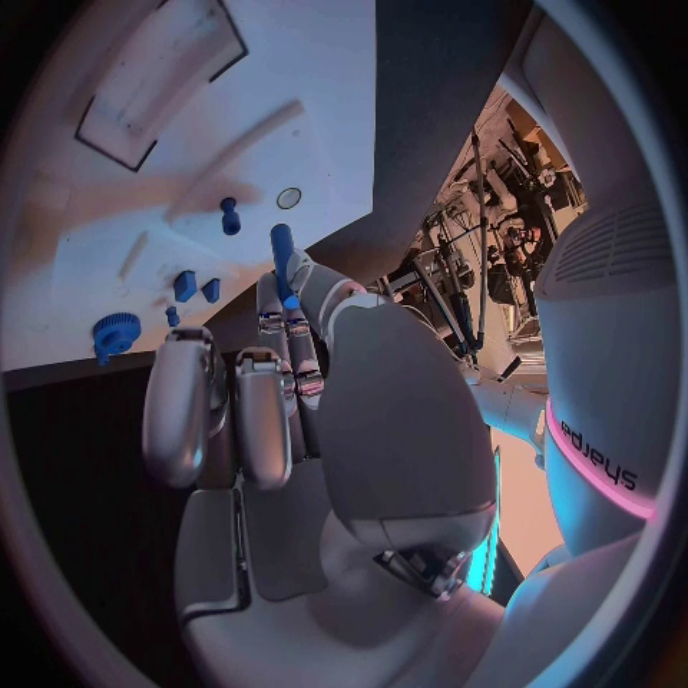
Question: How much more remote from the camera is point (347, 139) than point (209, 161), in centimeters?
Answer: 3.7 cm

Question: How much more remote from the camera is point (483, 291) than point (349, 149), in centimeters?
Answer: 41.3 cm

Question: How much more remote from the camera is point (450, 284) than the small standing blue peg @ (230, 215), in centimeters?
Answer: 53.1 cm

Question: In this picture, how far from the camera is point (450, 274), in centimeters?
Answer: 60.8 cm

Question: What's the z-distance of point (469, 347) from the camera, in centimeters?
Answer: 60.9 cm

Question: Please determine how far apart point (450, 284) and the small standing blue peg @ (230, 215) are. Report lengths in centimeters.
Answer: 73.2 cm

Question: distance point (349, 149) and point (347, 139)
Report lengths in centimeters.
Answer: 0.9 cm

